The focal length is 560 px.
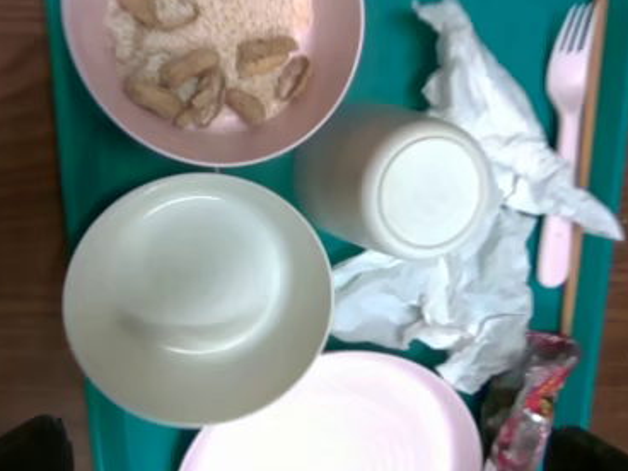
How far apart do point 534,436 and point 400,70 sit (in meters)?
0.234

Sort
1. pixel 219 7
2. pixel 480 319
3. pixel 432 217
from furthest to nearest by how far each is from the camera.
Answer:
1. pixel 480 319
2. pixel 219 7
3. pixel 432 217

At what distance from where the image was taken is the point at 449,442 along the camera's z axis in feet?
1.127

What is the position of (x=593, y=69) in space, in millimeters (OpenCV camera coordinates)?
(156, -93, 313)

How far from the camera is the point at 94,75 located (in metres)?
0.224

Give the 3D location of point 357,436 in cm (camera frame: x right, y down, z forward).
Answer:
(2.6, 12.2, 33.4)

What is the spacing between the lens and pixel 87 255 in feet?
0.777

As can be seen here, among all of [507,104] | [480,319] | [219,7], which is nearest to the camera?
[219,7]

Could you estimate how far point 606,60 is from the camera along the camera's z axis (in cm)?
31.2

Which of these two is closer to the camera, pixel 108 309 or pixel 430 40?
pixel 108 309

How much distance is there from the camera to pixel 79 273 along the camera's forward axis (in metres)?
0.234

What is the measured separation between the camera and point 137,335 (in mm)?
283

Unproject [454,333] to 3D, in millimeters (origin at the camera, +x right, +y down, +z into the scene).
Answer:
(80, 56, 313)

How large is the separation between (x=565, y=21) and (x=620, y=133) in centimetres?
7.2

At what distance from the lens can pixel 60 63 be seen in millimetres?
242

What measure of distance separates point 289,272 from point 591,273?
19.1 cm

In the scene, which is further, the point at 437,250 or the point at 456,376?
the point at 456,376

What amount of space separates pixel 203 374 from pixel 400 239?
0.441ft

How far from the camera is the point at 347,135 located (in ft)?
0.793

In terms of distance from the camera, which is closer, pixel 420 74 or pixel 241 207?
pixel 241 207

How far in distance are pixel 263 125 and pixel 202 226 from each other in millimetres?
58

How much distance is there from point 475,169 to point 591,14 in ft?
0.496

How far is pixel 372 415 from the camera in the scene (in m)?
0.332
